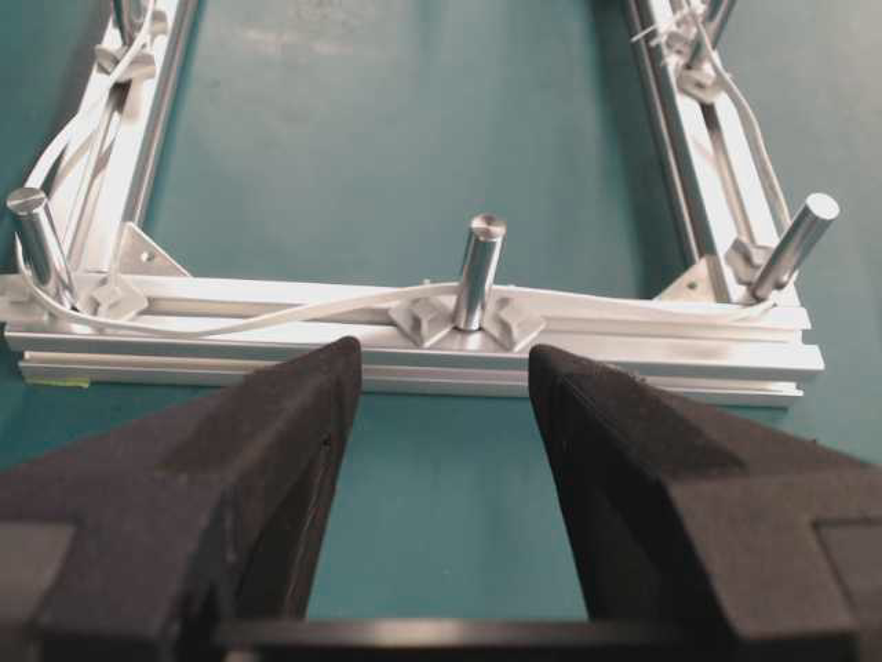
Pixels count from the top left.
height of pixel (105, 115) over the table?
2.4 centimeters
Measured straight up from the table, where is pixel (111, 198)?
2.5 centimeters
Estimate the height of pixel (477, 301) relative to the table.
4.5 centimeters
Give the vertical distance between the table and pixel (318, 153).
0.0 centimeters
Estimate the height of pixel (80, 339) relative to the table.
2.9 centimeters
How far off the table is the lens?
29.7 centimeters
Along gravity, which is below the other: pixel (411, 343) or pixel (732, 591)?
pixel (411, 343)
